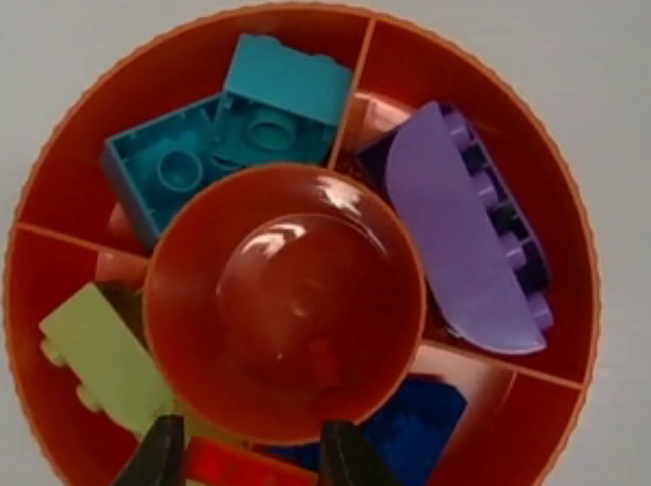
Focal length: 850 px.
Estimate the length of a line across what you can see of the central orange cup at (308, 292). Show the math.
Physical size ~ 6.2 cm
Edges: (155, 355), (413, 250)
Size in the image = sqrt((413 - 155)**2 + (355 - 250)**2) = 279 px
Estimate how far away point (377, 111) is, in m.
0.25
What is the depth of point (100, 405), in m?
0.23
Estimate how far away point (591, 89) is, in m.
0.29
